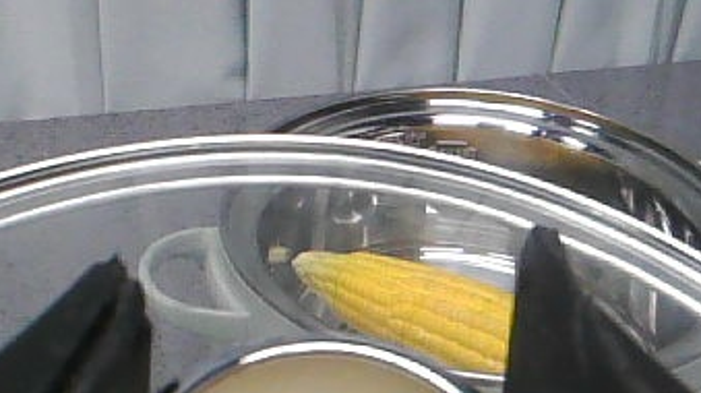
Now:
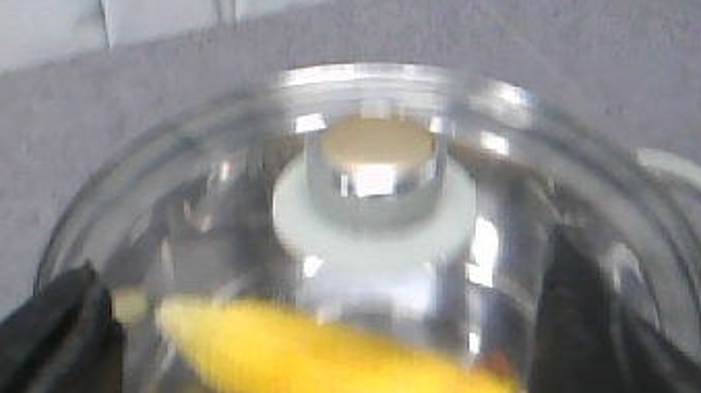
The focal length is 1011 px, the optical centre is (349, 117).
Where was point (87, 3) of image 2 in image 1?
[236, 58]
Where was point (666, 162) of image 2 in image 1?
out of view
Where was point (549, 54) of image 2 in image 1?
hidden
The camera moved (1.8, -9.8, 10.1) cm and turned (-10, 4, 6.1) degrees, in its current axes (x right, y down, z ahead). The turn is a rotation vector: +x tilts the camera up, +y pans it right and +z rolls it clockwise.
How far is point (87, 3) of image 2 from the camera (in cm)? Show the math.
Match in image 1: (236, 58)
Lens distortion: small
Without the rotation = (236, 58) rotated by (10, -4, -6.1) degrees = (145, -107)
Disparity in y = -107 - 3 = -110 px
Pixels from centre = -107 - 117 = -224 px
Depth = (focal length * move down - pixels from centre * move ahead) / disparity = (1011 * (-9.8) - (-224) * 10.1) / (-110) = (-9907.8 - (-2262.4)) / (-110) = -7645.4 / (-110) = 69.5 cm
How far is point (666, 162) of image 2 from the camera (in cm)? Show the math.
Match in image 1: out of view, so can't triangulate
Estimated depth ~ 42.5 cm
